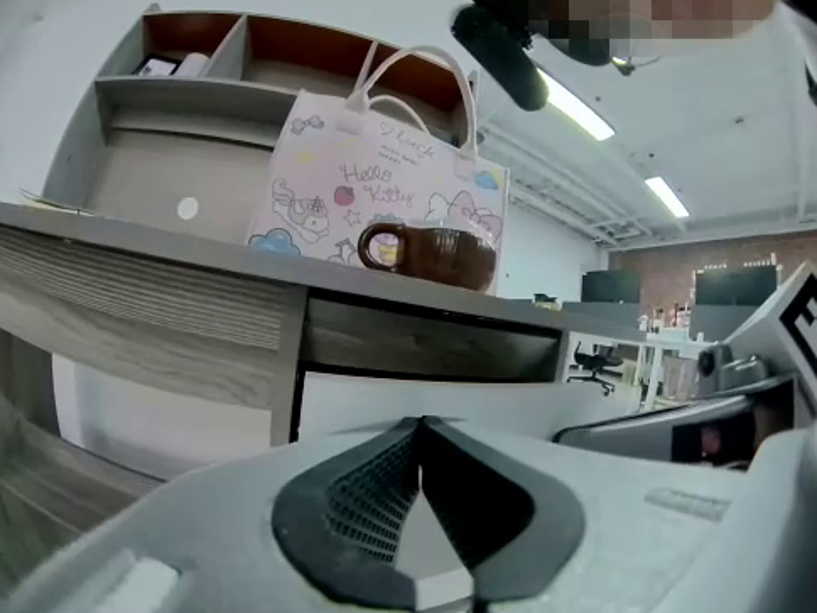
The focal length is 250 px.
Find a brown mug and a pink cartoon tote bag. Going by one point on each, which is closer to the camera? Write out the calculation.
Brown mug: pixel (434, 255), depth ≈ 21.3 cm
Pink cartoon tote bag: pixel (380, 186), depth ≈ 31.8 cm
Compare the depths: 21.3 < 31.8
Answer: brown mug
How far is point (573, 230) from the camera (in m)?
5.038
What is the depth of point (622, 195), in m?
3.580
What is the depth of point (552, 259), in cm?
475.9
